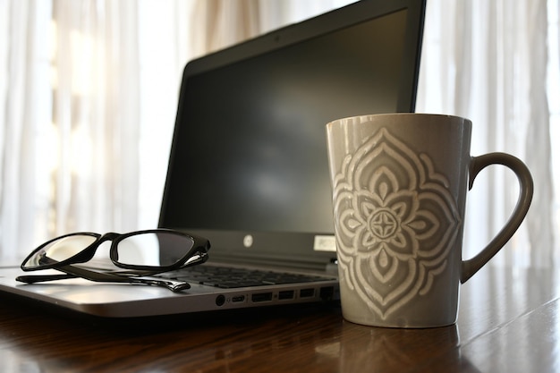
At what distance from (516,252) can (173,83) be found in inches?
53.3

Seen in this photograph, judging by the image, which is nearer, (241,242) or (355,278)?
(355,278)

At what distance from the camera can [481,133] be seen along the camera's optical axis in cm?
166

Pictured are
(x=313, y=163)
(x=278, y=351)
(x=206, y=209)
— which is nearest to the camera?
(x=278, y=351)

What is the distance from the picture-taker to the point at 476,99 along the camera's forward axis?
66.6 inches

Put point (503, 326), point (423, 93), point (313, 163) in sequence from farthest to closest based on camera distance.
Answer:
point (423, 93) > point (313, 163) > point (503, 326)

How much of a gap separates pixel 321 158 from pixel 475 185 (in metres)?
1.09

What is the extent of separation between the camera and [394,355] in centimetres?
34

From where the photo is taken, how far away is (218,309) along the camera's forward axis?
16.6 inches

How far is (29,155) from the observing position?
185 centimetres

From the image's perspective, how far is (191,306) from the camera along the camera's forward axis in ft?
1.34

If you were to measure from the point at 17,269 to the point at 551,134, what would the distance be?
1.40 metres

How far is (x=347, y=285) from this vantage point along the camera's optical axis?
44 centimetres

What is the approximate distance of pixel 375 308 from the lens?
42 cm

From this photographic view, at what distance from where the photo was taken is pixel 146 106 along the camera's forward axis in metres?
2.12

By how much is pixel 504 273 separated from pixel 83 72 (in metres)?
1.59

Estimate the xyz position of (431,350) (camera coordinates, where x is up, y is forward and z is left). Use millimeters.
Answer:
(-104, 355, -96)

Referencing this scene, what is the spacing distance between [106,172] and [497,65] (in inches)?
53.2

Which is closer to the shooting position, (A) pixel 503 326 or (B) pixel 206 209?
(A) pixel 503 326

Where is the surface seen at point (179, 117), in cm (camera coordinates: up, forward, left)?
(13, 105, 19)

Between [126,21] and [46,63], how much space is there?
34 cm

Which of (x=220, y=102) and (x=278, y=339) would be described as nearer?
(x=278, y=339)

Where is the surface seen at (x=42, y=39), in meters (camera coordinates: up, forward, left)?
(0.50, 1.91, 0.81)
